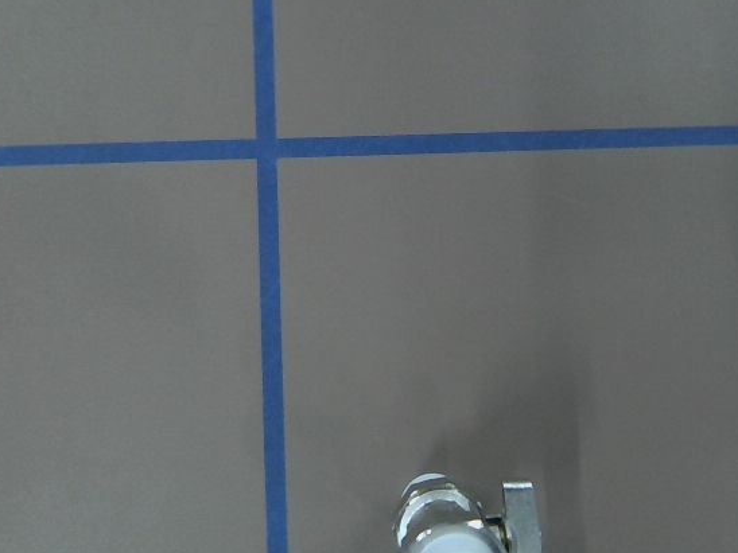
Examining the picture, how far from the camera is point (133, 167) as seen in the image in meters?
0.313

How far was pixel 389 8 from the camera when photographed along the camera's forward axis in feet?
1.027

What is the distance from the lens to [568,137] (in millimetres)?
314

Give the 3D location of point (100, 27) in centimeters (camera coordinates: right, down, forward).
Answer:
(-13.3, -12.4, 31.3)

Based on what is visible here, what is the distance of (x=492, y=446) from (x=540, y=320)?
0.068 metres

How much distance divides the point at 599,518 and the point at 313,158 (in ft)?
0.765

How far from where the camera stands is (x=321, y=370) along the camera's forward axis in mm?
314

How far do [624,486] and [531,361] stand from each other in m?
0.080

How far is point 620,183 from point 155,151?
0.768 ft

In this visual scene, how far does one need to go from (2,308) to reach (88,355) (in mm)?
48

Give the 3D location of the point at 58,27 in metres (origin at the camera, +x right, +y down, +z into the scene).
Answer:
(-0.154, -0.124, 0.313)

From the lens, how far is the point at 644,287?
0.314 m

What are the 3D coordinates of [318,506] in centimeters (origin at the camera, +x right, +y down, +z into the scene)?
(-2.5, 11.5, 31.5)

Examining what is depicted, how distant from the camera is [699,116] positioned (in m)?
0.314

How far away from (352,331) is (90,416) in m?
0.135

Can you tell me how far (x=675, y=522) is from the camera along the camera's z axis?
31.5cm

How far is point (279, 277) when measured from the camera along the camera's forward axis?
0.314 meters

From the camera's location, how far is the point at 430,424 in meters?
0.315
